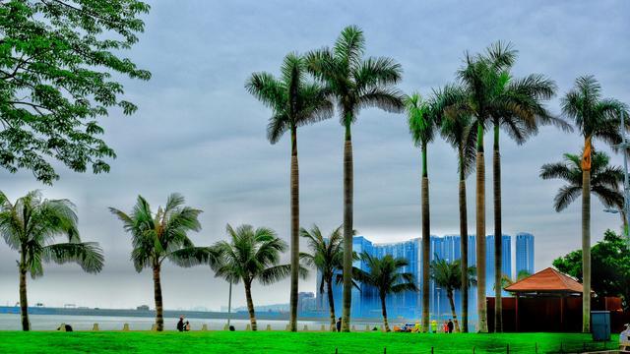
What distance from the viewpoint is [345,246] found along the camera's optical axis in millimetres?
42094

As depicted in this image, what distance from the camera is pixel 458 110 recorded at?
47.3 m

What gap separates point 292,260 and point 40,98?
26.1 meters

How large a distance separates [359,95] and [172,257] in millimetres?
15193

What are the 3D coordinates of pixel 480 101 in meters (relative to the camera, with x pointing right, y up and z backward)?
(9.53, 4.33, -45.44)

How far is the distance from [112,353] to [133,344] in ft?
8.72

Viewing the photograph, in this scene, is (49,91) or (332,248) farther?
(332,248)

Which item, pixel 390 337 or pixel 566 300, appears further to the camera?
pixel 566 300

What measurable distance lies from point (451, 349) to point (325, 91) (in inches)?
697

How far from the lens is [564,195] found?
57.7 meters

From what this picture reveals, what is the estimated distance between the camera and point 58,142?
2016cm

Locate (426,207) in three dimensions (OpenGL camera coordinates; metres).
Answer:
(6.95, -1.93, -49.16)

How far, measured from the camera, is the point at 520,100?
45.3 meters

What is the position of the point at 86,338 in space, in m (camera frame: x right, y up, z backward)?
(-7.97, -5.64, -27.53)

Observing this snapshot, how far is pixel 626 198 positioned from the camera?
136 ft

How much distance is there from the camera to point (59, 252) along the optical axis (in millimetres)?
40594

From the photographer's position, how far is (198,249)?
48812 mm

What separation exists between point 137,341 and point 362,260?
4461 centimetres

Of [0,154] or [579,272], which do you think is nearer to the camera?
[0,154]

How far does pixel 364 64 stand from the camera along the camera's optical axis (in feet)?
144

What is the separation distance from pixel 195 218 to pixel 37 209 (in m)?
10.1

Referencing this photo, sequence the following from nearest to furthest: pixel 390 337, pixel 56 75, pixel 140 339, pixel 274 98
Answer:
pixel 56 75 → pixel 140 339 → pixel 390 337 → pixel 274 98

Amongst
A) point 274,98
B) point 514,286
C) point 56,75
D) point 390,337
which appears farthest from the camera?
point 514,286
